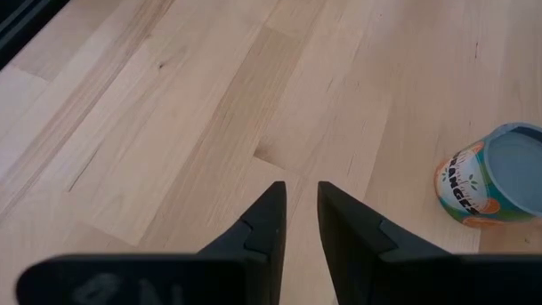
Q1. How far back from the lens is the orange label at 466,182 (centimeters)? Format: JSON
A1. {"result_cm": 19.7}

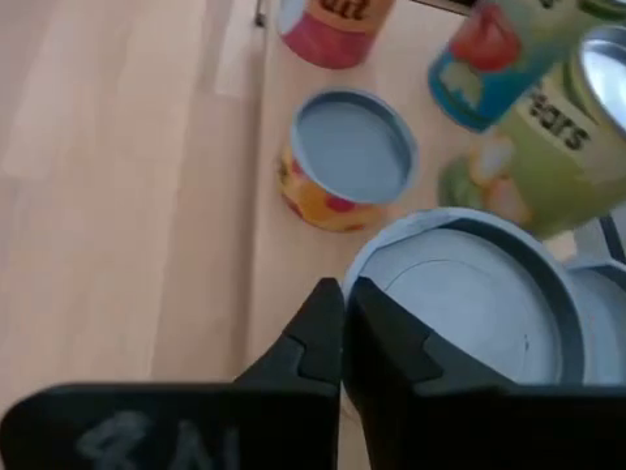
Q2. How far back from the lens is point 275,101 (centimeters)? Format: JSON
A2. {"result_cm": 23.3}

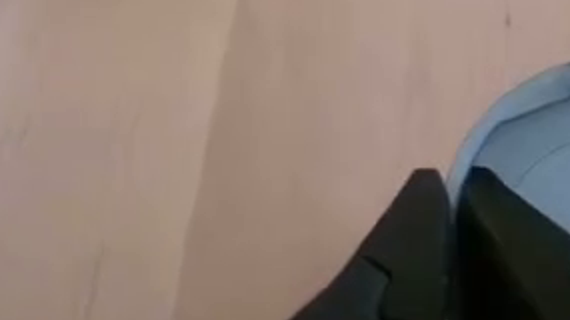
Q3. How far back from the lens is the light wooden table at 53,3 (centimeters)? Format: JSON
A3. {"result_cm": 16.8}

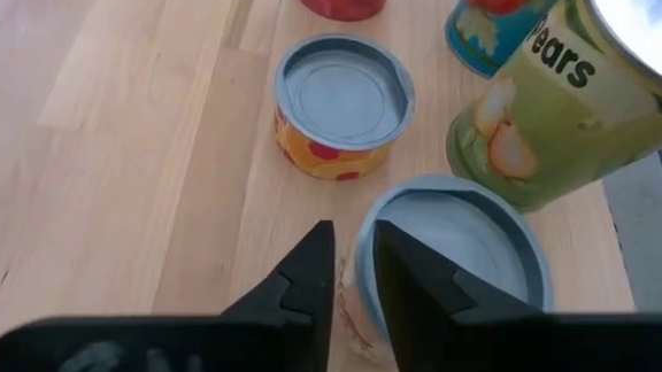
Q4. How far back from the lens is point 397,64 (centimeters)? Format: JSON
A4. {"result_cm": 17.9}

